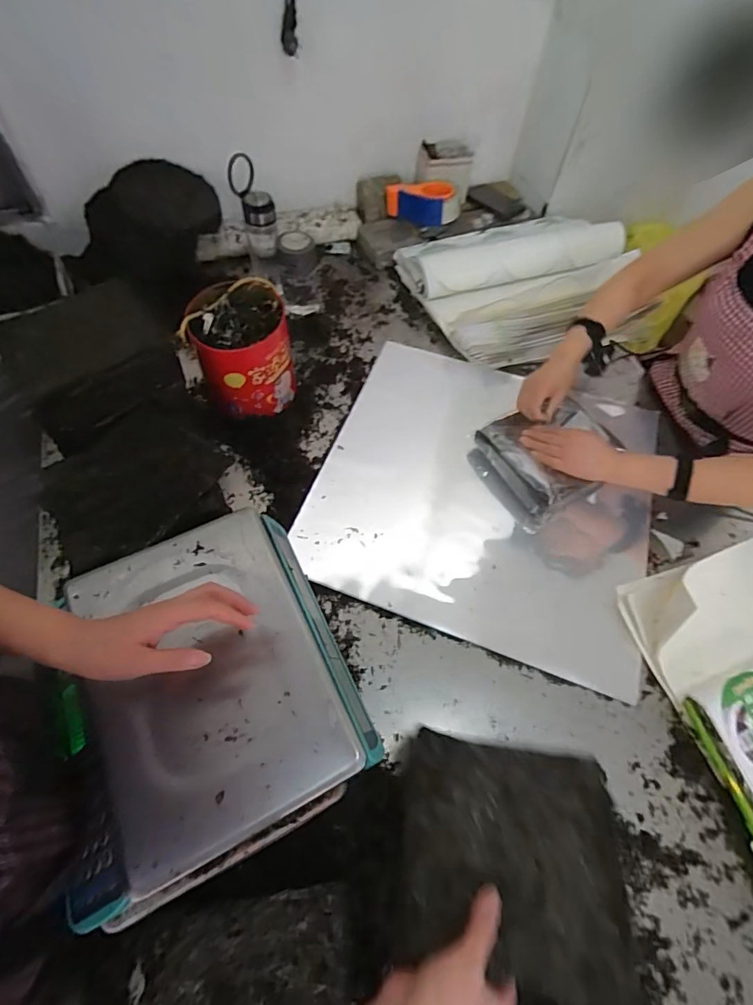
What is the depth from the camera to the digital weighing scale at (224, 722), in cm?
53.3
